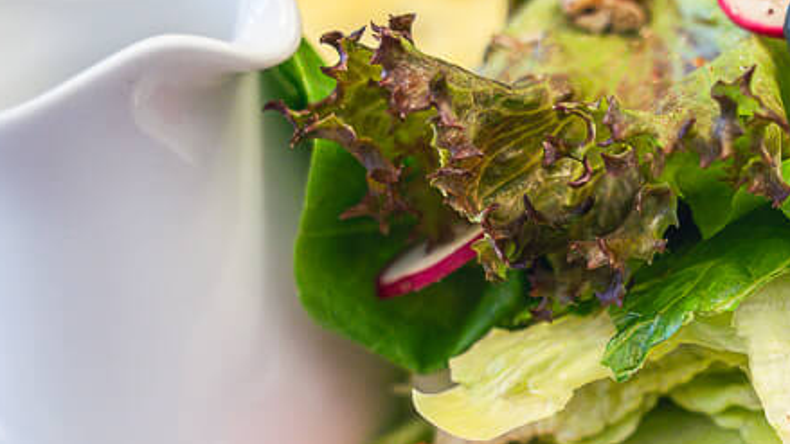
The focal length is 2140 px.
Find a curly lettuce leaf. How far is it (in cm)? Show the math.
Pixel: (533, 159)
Opposite edges: (292, 119), (778, 195)
Apparent span = sqrt((778 - 292)^2 + (195 - 119)^2) = 492 px
Actual span: about 5.7 cm
Distance from the camera = focal length * actual span / apparent span = 2140 * 5.7 / 492 = 24.8 cm
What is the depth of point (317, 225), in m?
0.261
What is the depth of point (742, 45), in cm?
25.9
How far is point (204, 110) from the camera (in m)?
0.251
